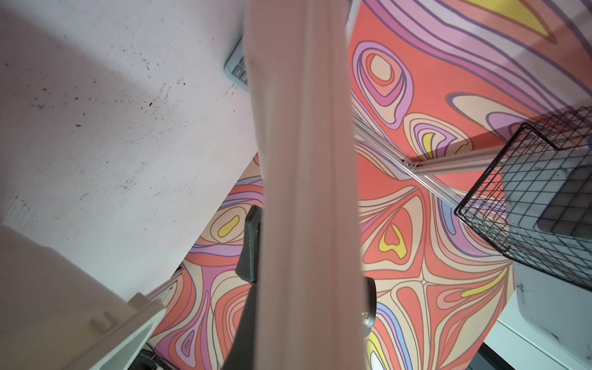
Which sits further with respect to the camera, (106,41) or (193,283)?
(193,283)

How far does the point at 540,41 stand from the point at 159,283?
85.5 centimetres

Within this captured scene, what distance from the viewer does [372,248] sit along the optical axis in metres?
0.688

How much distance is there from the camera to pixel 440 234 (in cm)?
68.5

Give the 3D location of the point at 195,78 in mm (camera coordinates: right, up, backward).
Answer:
(-125, 119, -254)

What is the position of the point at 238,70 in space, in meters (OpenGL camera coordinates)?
(-0.081, 0.146, -0.287)

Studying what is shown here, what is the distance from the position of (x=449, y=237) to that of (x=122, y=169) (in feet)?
2.800

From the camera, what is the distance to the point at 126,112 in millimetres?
205

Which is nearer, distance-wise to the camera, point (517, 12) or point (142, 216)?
point (517, 12)

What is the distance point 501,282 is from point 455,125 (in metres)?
0.583

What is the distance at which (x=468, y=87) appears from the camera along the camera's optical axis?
0.339 m

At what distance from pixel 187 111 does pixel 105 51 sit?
0.382ft

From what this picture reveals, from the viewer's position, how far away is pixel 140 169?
0.866ft

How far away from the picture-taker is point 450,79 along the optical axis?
0.348m

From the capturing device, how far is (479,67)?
303mm

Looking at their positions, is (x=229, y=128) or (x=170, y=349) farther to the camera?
(x=170, y=349)

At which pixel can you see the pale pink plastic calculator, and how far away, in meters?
(237, 67), 0.283 meters

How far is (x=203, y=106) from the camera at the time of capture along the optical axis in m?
0.296
